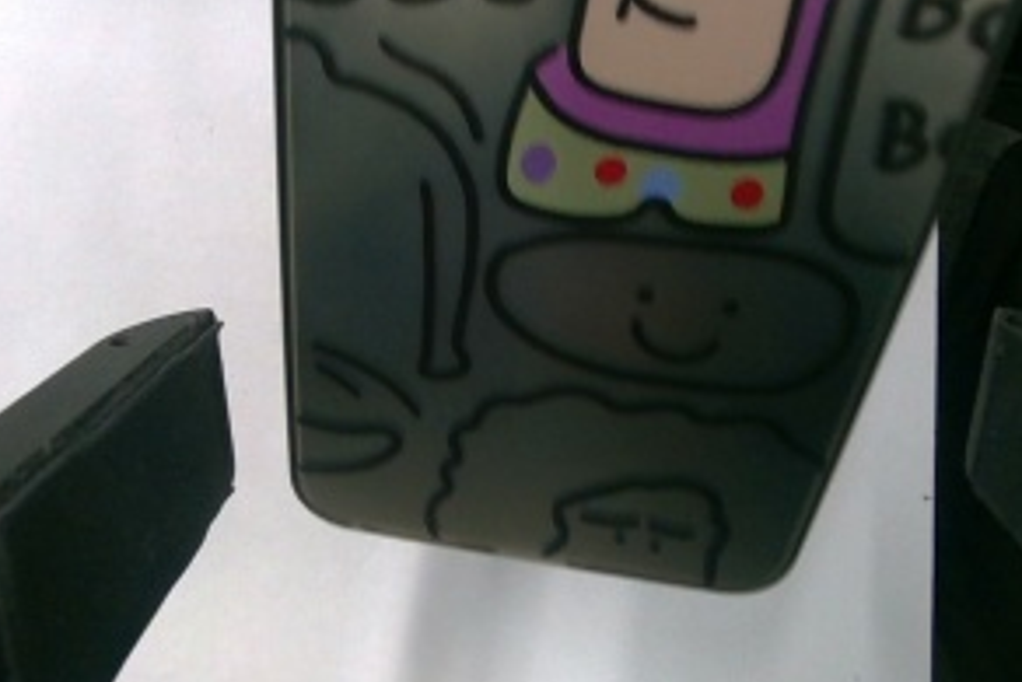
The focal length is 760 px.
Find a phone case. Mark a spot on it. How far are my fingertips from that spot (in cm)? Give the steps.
Where the fingertips would meet: at (583, 340), depth ~ 11.4 cm
Phone case: at (635, 71), depth ~ 8.4 cm
Ahead = object depth - fingertip depth = 8.4 - 11.4 = -3.0 cm
Right of the fingertips ~ 0.3 cm
Down from the fingertips ~ -3.2 cm
Total distance = sqrt(ahead**2 + right**2 + down**2) = sqrt((-3.0)**2 + 0.3**2 + (-3.2)**2) = 4.4 cm
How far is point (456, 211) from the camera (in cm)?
9.5
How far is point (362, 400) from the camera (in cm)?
10.9
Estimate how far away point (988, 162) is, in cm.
30.5
